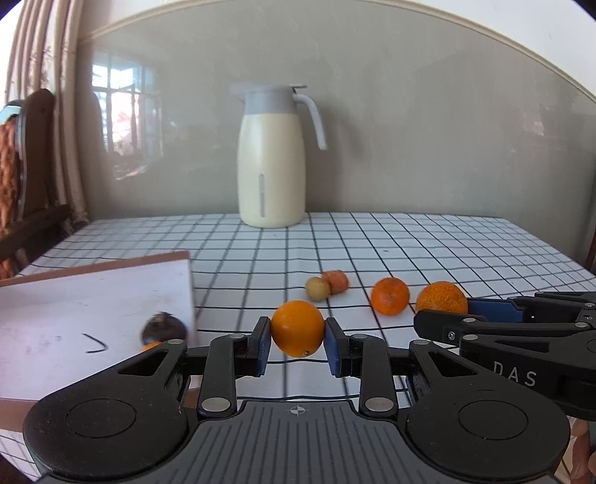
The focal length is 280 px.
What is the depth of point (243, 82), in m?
0.54
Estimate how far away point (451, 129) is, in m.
0.58
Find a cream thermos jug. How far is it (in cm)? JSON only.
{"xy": [272, 164], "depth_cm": 48.1}
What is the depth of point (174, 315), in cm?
27.9
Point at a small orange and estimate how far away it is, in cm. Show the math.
Position in the image: (297, 325)
Edge pixels: (297, 300), (297, 357)
Size in the image = 357 - 300 = 57 px
Real size ~ 3.0 cm
Depth = focal length * real size / size in the image = 280 * 3.0 / 57 = 14.7 cm
